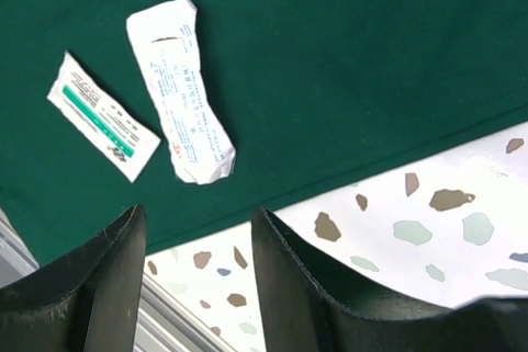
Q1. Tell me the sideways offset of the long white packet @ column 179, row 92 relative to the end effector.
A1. 0.5 inches left.

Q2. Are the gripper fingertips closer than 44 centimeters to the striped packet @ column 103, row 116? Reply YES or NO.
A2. YES.

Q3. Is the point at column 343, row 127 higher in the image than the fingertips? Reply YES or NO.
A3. YES.

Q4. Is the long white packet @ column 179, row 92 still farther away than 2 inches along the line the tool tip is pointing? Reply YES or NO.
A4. YES.

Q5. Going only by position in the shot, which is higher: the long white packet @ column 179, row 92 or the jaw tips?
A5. The long white packet @ column 179, row 92.

